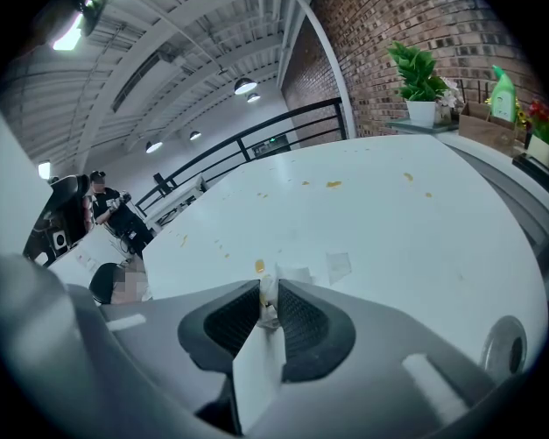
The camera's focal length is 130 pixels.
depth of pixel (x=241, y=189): 35.5 cm
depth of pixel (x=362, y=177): 19.0 cm
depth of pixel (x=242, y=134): 149.8 cm
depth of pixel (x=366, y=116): 107.5 cm
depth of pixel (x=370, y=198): 15.1 cm
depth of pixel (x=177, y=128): 365.7 cm
